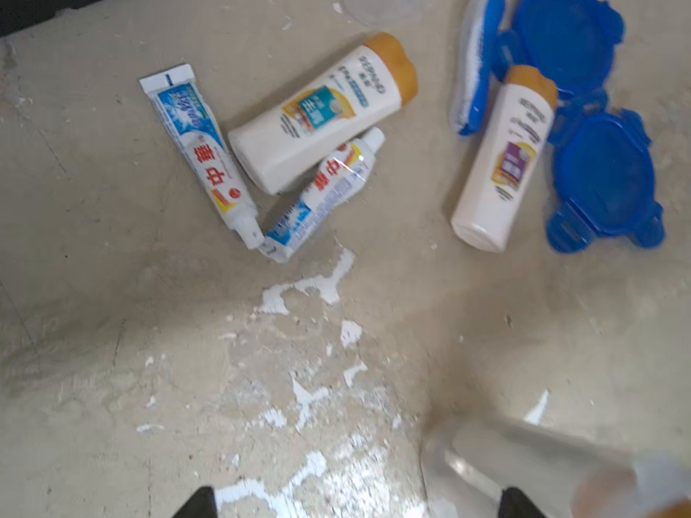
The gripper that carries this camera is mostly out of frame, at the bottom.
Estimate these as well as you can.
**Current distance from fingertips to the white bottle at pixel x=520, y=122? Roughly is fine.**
24 centimetres from the fingertips.

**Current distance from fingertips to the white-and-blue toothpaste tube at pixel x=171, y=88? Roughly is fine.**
23 centimetres from the fingertips.

